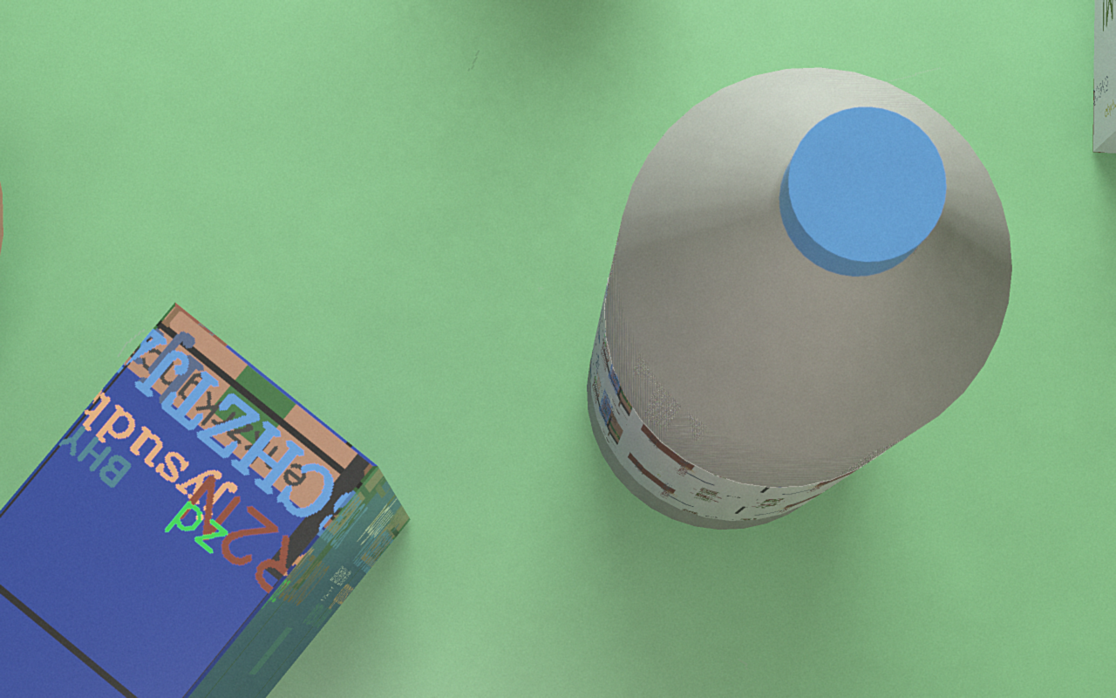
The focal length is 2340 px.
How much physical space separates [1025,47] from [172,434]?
341mm

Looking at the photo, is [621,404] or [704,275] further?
[621,404]

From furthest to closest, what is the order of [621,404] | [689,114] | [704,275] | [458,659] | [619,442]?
[458,659] → [619,442] → [621,404] → [689,114] → [704,275]

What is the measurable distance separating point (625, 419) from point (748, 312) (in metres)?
0.144

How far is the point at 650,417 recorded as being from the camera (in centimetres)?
57.5

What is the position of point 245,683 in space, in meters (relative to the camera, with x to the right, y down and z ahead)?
(-0.087, 0.093, 0.650)

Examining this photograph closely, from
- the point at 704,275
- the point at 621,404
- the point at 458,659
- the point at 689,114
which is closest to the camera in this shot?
the point at 704,275

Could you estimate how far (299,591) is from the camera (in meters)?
0.609

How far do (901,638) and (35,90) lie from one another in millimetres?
330

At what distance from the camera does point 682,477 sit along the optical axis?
0.629 metres

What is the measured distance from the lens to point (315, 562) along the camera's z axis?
0.594m

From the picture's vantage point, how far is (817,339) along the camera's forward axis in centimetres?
48.1

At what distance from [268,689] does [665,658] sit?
0.125 m

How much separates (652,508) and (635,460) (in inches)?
3.02

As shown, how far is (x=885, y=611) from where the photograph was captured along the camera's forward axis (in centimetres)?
74.2

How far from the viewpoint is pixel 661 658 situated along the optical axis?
738mm

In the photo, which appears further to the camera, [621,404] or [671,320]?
[621,404]

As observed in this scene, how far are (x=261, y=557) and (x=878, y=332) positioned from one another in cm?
16.8

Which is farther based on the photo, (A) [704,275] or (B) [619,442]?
(B) [619,442]

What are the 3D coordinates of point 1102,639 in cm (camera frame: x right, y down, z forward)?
(17.2, 9.2, 74.2)

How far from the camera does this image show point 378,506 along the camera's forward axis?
0.634 meters

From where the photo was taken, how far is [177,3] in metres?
0.767

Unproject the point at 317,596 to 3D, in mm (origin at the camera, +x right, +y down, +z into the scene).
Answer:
(-67, 69, 658)
